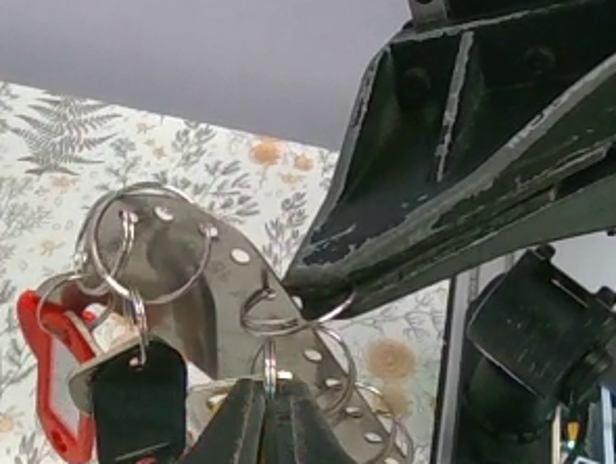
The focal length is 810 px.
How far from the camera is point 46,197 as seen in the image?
0.717 meters

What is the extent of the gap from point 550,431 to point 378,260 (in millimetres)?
483

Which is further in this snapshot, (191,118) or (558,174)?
(191,118)

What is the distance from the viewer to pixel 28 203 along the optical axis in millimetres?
710

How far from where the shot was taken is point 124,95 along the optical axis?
87.7 centimetres

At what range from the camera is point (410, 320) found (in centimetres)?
66.6

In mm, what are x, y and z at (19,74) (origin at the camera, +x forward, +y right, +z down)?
(882, -312, -170)

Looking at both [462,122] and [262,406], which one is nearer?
[262,406]

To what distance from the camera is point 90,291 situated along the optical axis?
165 millimetres

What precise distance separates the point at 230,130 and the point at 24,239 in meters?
0.236

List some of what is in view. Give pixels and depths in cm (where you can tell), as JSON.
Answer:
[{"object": "black fob", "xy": [145, 414], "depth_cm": 16.8}, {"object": "keyring", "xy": [42, 337]}]

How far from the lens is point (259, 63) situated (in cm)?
82.4

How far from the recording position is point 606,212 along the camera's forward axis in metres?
0.177

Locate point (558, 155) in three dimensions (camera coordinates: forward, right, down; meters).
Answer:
(0.167, 0.050, -0.015)

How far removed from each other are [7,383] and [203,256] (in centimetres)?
47.3

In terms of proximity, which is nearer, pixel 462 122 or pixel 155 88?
pixel 462 122

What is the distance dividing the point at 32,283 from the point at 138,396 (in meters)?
0.513

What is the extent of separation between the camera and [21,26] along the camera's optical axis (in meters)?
0.841
